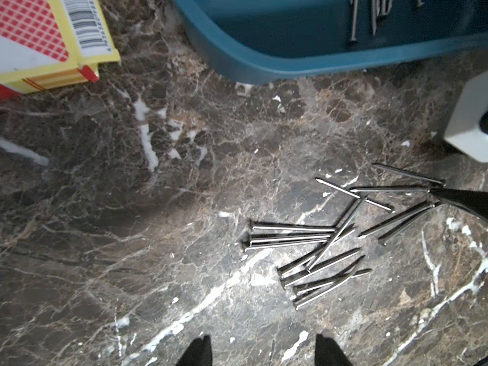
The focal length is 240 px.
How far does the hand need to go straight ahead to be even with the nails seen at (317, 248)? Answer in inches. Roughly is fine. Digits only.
4

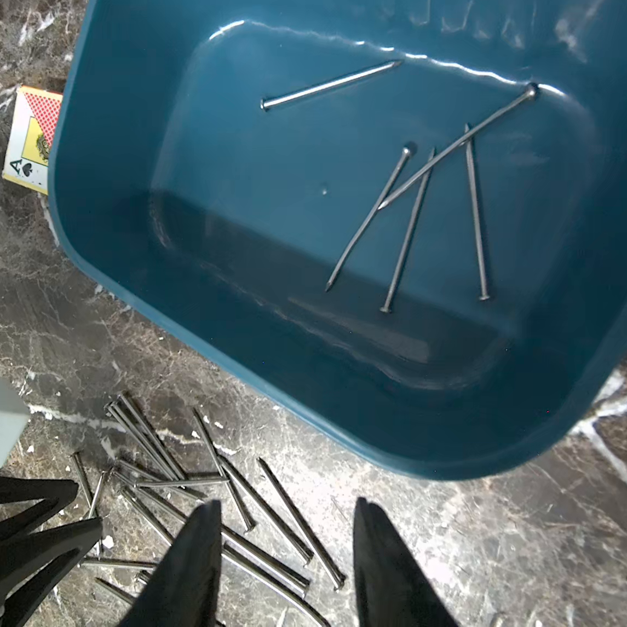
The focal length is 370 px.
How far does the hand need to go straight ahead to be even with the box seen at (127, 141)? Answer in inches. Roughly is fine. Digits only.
7

